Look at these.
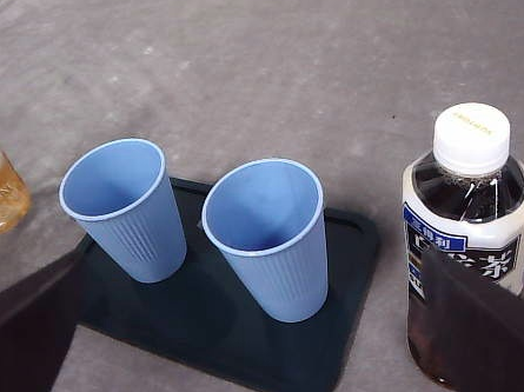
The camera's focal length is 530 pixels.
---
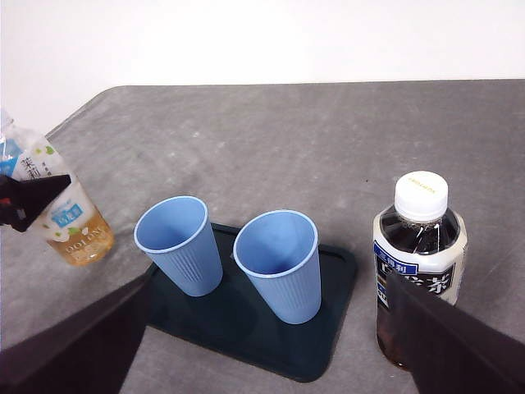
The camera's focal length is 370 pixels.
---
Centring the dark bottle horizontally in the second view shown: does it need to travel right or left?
left
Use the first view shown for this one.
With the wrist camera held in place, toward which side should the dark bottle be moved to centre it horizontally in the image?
left
